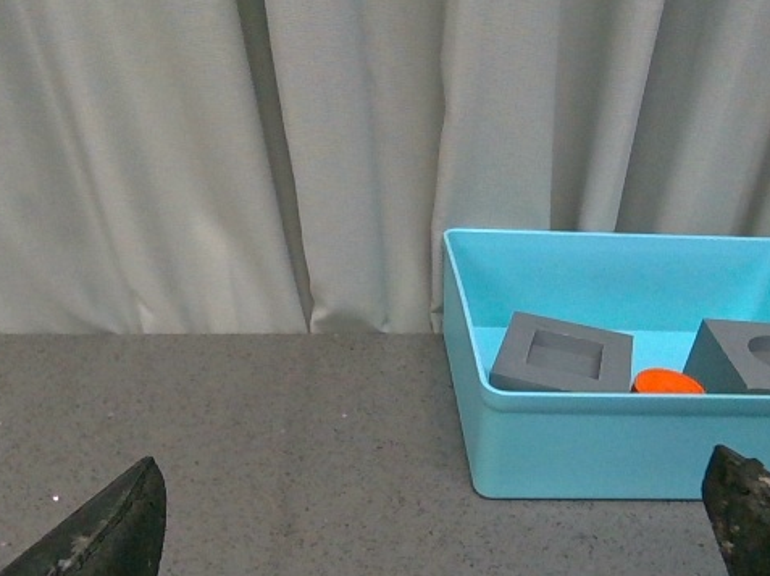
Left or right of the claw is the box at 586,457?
Right
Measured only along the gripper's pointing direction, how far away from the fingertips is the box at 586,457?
Approximately 10.0 inches
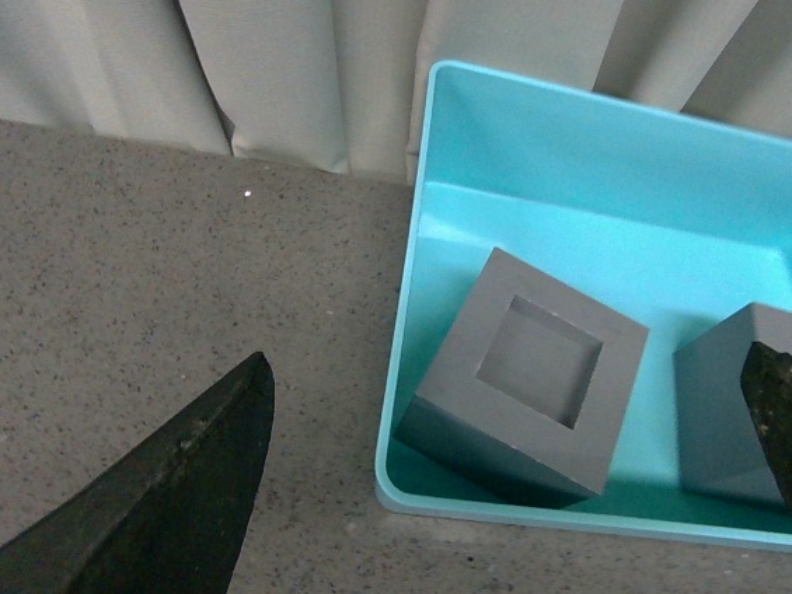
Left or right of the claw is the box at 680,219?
Right
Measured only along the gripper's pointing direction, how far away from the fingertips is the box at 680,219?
Approximately 12.0 inches
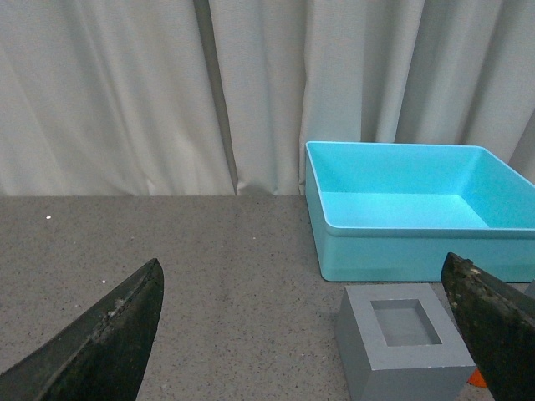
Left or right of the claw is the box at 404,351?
Right
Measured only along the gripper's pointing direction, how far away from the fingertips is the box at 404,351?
Approximately 4.1 inches
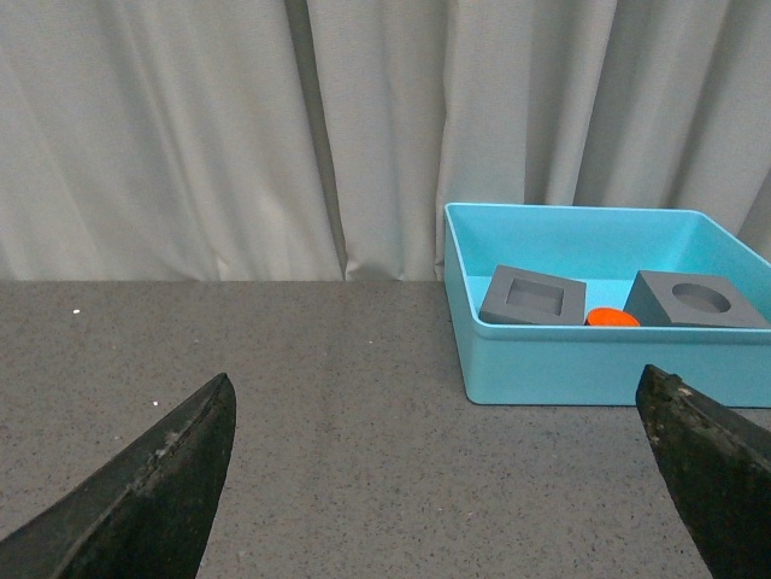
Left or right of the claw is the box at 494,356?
Right
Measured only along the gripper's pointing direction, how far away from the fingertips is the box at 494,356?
Approximately 9.9 inches
